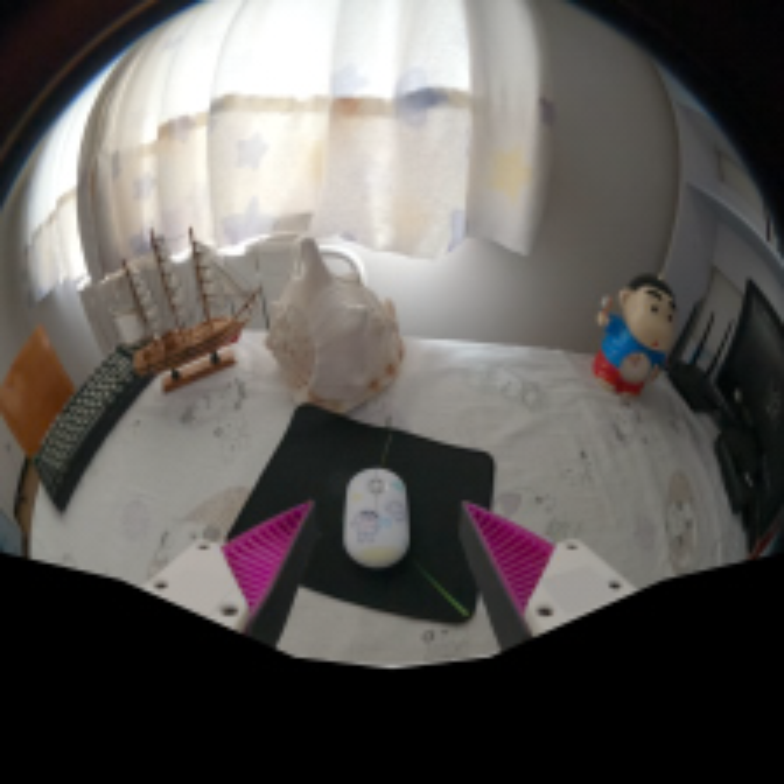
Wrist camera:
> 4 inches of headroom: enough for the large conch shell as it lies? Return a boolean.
false
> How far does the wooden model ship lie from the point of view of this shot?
14.2 inches
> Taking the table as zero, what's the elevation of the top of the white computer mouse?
1.2 inches
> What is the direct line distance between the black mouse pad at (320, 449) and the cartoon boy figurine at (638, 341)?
20.1 inches
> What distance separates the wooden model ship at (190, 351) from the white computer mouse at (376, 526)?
13.3 inches
